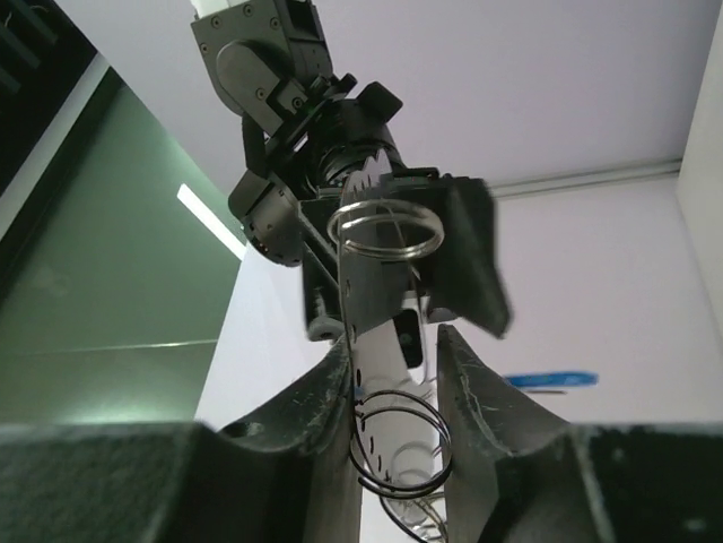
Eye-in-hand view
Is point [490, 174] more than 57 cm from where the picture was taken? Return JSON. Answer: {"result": true}
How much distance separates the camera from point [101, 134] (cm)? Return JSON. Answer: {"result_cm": 281.3}
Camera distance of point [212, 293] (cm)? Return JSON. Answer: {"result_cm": 191.5}
